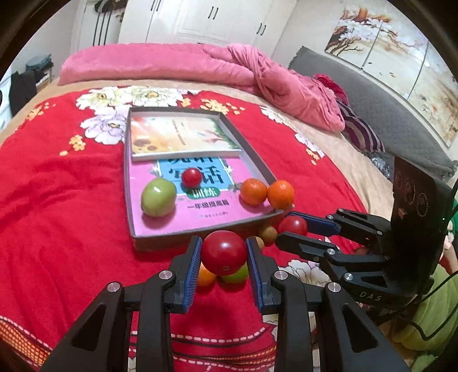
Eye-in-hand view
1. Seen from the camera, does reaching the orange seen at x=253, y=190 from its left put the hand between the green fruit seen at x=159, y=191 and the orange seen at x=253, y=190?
yes
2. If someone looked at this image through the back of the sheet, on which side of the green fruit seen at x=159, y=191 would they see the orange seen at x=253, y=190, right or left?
left
